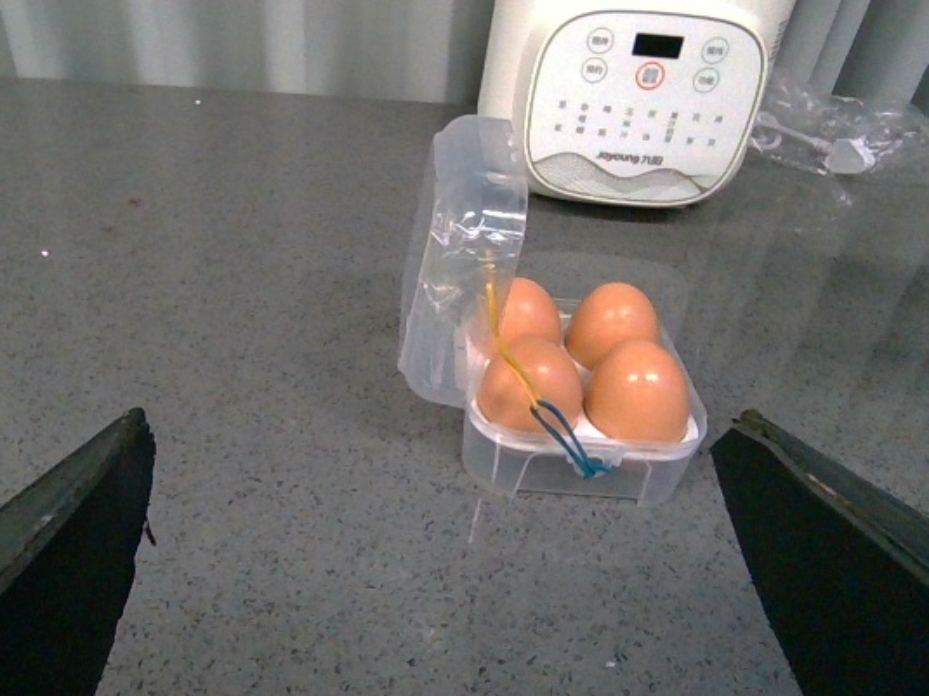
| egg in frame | Y. |
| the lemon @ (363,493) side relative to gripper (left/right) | Not visible. |
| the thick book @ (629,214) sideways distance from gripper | No thick book in view. |
